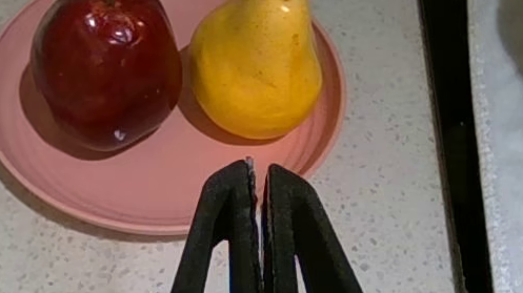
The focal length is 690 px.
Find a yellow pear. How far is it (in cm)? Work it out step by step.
Pixel: (254, 54)
Edge pixels: (192, 60), (316, 54)
Size in the image = sqrt((316 - 192)^2 + (60 - 54)^2) = 124 px
Real size: about 6.3 cm
Distance from the camera = focal length * real size / size in the image = 690 * 6.3 / 124 = 35.1 cm
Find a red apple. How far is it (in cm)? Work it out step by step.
Pixel: (104, 48)
Edge pixels: (42, 94), (169, 25)
Size in the image = sqrt((169 - 42)^2 + (94 - 25)^2) = 145 px
Real size: about 6.9 cm
Distance from the camera = focal length * real size / size in the image = 690 * 6.9 / 145 = 32.8 cm
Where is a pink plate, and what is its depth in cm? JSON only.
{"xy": [127, 190], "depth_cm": 36.2}
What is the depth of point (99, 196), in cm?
35.8
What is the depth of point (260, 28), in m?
0.32
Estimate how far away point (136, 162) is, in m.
0.37
